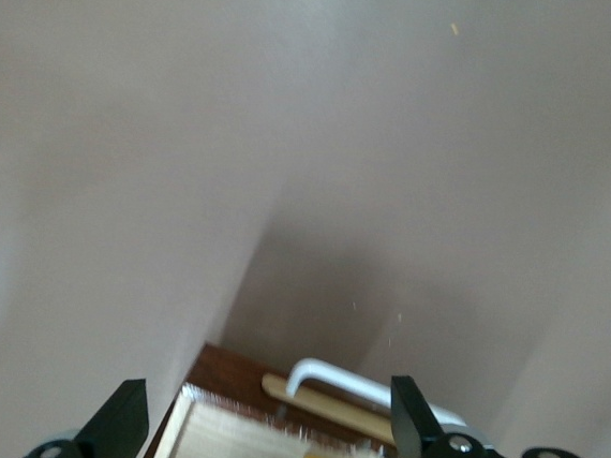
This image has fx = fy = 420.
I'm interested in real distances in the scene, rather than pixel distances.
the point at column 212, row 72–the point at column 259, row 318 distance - 27.3 cm
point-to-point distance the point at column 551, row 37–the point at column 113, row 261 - 52.2 cm
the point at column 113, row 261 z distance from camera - 46.6 cm
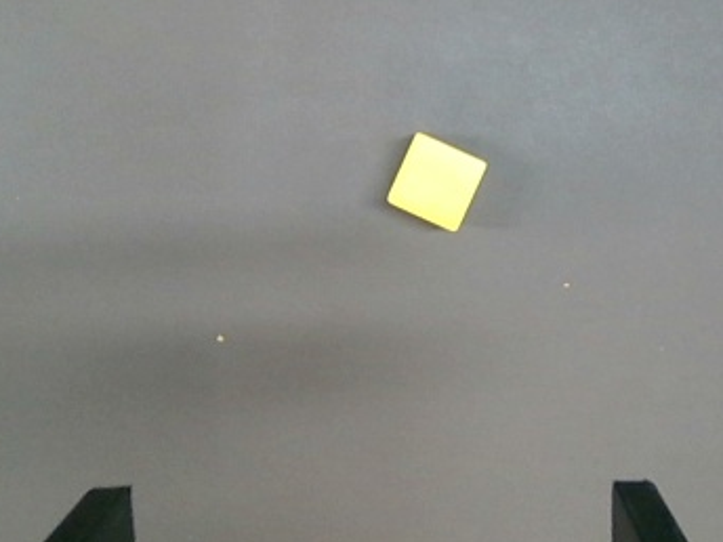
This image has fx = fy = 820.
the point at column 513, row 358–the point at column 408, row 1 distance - 25.6 cm
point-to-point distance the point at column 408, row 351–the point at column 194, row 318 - 15.1 cm
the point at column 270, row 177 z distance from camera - 56.3 cm
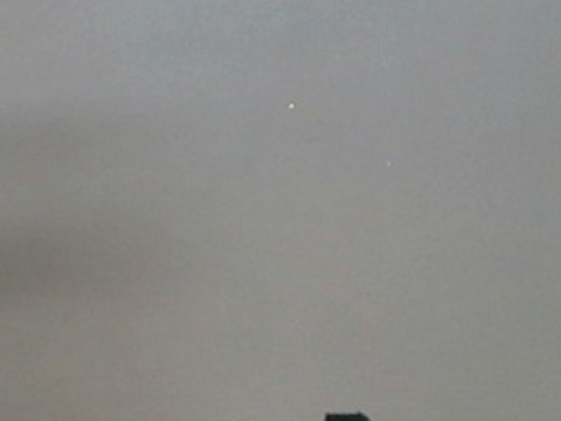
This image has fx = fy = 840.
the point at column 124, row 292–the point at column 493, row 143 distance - 28.4 cm
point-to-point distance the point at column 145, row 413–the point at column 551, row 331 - 30.4 cm
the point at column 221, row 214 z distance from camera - 60.4 cm
